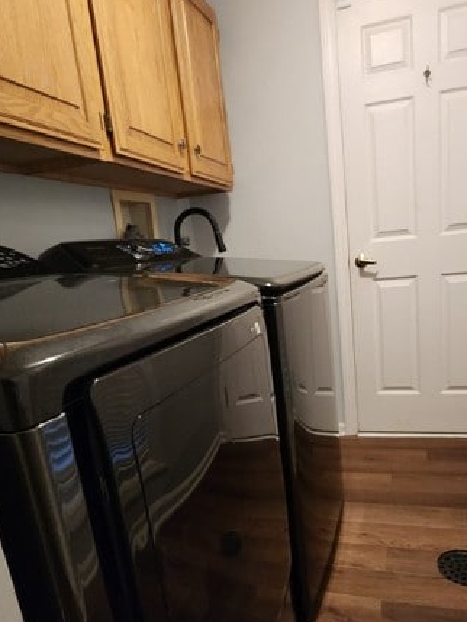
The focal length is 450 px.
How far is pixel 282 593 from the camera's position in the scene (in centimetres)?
100

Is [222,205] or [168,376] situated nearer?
[168,376]

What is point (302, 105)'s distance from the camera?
93.1 inches

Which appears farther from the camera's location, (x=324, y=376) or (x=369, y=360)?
(x=369, y=360)

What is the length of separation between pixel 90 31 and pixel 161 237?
1.07 metres

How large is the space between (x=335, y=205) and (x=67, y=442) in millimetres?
2104

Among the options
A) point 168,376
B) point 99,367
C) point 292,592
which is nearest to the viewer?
point 99,367

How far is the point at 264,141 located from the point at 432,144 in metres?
0.85

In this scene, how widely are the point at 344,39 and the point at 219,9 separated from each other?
672 mm

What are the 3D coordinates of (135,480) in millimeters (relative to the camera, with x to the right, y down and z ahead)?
(-113, 205, 523)

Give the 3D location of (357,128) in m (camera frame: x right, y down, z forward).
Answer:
(0.63, -0.88, 2.27)

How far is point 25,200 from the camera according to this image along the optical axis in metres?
1.65

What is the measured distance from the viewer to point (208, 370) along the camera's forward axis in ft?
2.31

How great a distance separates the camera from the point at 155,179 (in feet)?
6.57

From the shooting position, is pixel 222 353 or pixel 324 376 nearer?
pixel 222 353

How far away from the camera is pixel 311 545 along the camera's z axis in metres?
1.24

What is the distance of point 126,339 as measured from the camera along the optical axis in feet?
1.79

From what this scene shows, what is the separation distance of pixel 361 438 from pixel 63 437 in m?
2.25

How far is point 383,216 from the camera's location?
2.27 m

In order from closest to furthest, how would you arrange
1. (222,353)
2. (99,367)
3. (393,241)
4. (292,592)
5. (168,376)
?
(99,367), (168,376), (222,353), (292,592), (393,241)

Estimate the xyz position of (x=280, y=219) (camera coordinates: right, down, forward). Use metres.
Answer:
(0.27, -0.47, 2.48)

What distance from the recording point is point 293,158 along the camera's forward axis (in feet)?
7.90

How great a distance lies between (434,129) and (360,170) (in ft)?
1.24
